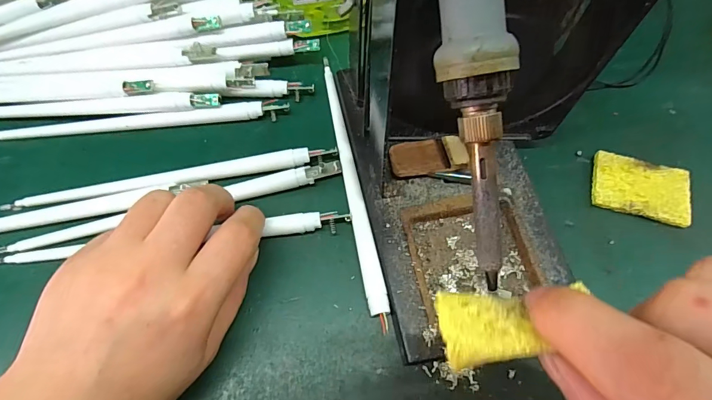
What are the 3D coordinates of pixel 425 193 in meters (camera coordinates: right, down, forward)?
(0.042, -0.004, 0.240)

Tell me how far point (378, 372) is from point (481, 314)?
10.1 cm

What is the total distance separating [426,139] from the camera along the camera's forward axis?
0.821 feet

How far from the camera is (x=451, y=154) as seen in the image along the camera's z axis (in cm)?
24.1

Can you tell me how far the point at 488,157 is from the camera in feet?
0.400

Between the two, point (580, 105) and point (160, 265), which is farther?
point (580, 105)

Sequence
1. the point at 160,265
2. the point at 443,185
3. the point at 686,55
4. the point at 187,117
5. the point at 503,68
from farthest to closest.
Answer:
the point at 686,55, the point at 187,117, the point at 443,185, the point at 160,265, the point at 503,68

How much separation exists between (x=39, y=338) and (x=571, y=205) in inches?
11.24

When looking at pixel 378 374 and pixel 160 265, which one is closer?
pixel 160 265

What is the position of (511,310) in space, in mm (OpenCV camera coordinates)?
(50, 36, 127)

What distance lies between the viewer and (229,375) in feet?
0.677

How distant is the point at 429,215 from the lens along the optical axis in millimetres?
234

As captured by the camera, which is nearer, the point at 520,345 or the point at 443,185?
the point at 520,345

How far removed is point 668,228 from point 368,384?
203mm

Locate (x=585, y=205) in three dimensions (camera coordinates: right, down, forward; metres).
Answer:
(0.144, 0.004, 0.249)

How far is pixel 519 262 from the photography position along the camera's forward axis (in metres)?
0.228

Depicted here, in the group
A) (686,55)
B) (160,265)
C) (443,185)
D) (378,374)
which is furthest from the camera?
(686,55)

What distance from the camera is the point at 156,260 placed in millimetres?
169

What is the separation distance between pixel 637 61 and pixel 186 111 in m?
0.331

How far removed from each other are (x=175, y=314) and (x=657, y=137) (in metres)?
0.316

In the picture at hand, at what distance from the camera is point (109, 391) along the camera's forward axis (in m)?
0.158

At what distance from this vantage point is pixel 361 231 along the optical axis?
23.4 cm

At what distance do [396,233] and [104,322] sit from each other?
0.477 ft
